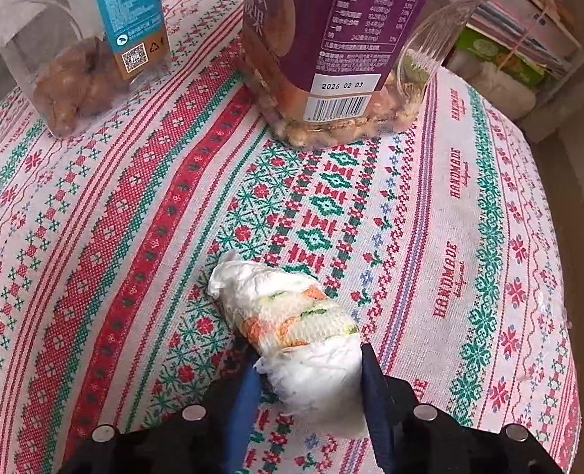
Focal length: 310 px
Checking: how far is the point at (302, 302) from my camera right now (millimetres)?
108mm
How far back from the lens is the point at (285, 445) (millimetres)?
107mm
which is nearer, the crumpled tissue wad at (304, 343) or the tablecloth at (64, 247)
The crumpled tissue wad
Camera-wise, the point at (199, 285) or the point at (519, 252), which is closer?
The point at (199, 285)
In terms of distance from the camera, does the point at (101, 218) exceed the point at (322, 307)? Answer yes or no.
Yes
